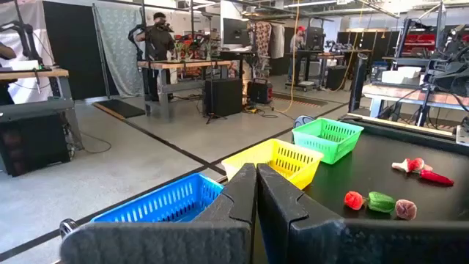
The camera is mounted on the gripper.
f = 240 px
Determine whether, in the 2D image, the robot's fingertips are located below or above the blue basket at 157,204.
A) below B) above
B
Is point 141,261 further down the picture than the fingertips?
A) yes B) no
A
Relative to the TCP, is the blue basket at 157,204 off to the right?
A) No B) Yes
A
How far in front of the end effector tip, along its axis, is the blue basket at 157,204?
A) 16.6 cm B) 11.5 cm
A
